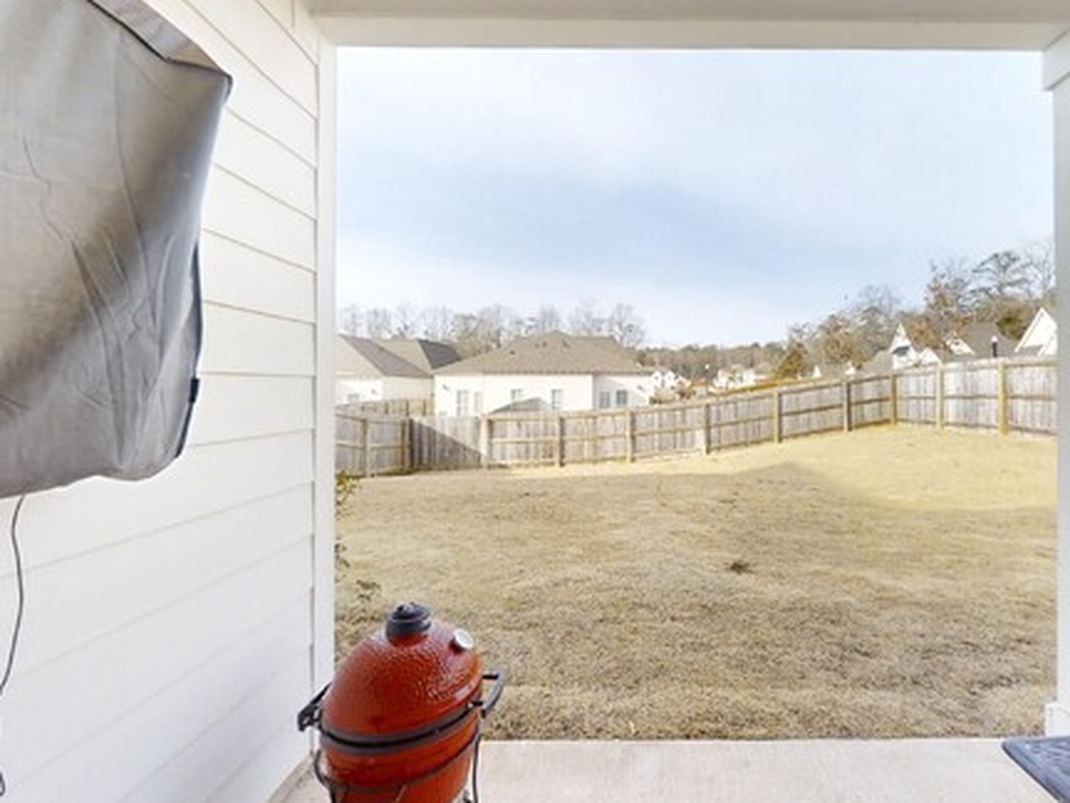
Q: How much distance separates the camera from the grill lid?
A: 2.04 m.
Q: The grill lid length?
A: 0.47 m.
